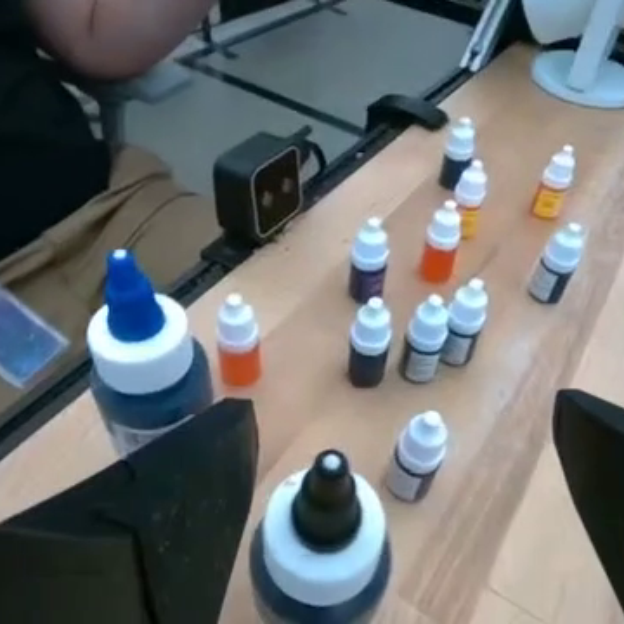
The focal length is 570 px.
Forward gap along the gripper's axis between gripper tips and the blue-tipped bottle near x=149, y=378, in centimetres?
4.3 cm.
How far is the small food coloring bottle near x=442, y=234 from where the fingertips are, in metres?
0.205 m.
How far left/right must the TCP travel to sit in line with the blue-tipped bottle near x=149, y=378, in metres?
0.067 m to the left.
